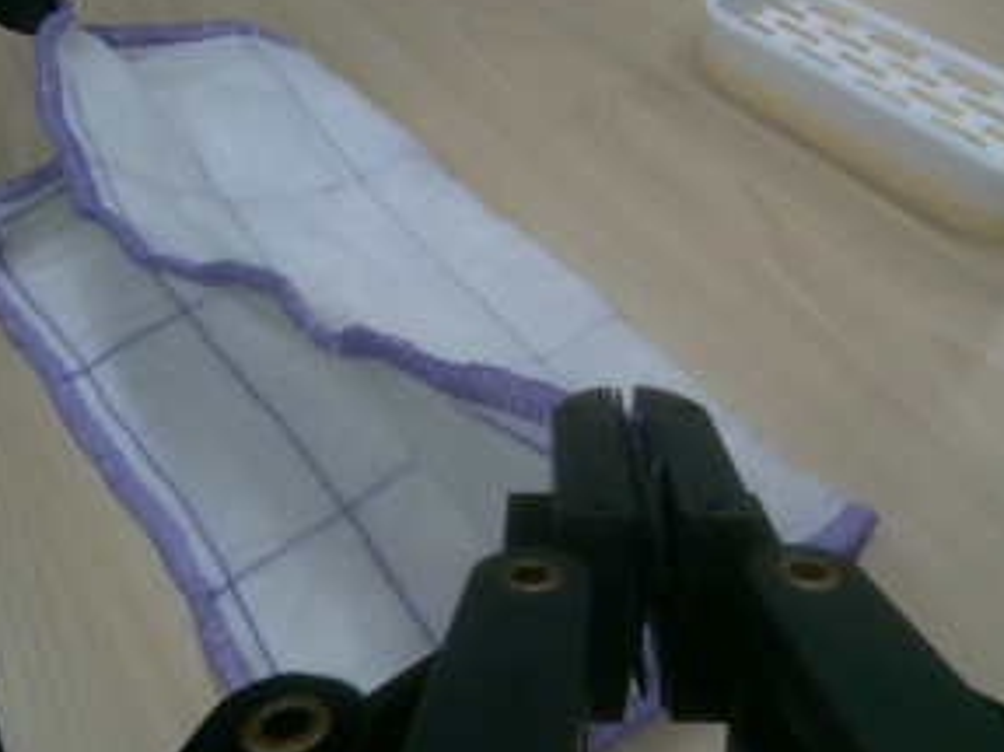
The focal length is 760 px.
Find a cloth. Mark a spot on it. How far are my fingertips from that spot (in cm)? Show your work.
Where the fingertips would meet: at (610, 457), depth ≈ 11.2 cm
Cloth: at (309, 337), depth ≈ 22.0 cm
Ahead = object depth - fingertip depth = 22.0 - 11.2 = 10.8 cm
Right of the fingertips ≈ -7.9 cm
Down from the fingertips ≈ -2.7 cm
Straight-line distance = √(ahead² + right² + down²) = √(10.8² + (-7.9)² + (-2.7)²) = 13.7 cm
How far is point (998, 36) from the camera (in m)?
0.310
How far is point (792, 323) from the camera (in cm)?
22.7
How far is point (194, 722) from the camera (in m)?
0.168
